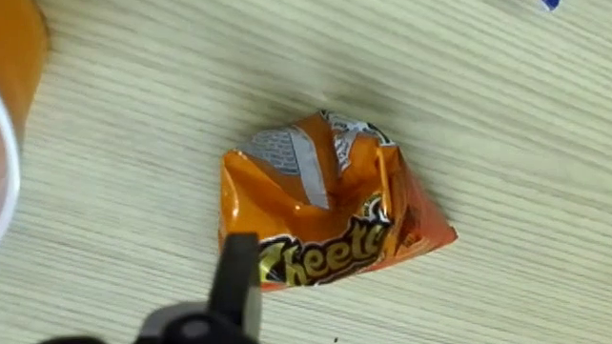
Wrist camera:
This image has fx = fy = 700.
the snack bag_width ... 79 mm
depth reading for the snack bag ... 259 mm
